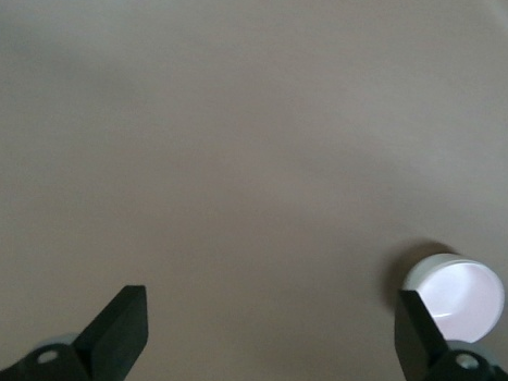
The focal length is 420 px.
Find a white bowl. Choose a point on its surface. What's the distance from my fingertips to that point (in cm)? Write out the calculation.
Where the fingertips would meet: at (271, 313), depth ≈ 16.4 cm
White bowl: at (425, 272), depth ≈ 52.4 cm
Ahead = object depth - fingertip depth = 52.4 - 16.4 = 36.0 cm
Right of the fingertips ≈ 16.9 cm
Down from the fingertips ≈ 8.6 cm
Distance = √(ahead² + right² + down²) = √(36.0² + 16.9² + 8.6²) = 40.7 cm
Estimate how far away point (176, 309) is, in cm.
52.2
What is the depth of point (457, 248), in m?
0.56
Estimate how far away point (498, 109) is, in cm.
52.7
